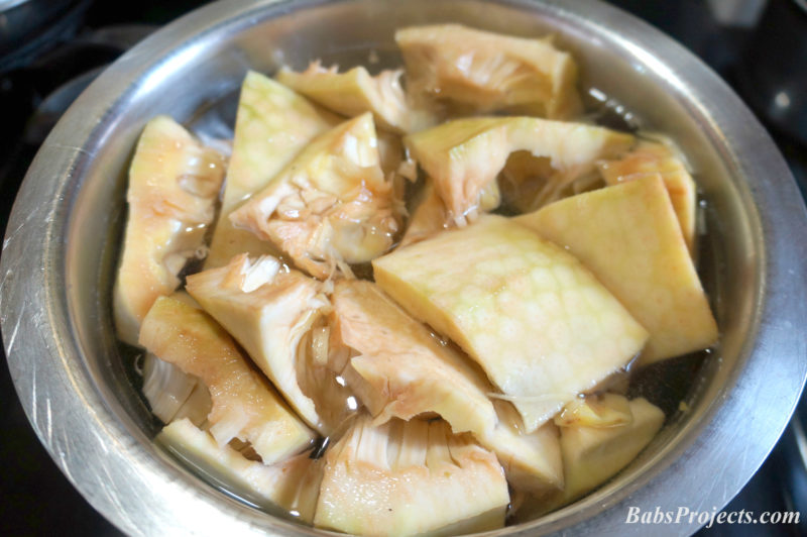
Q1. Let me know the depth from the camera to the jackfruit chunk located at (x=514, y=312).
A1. I'd estimate 26 cm.

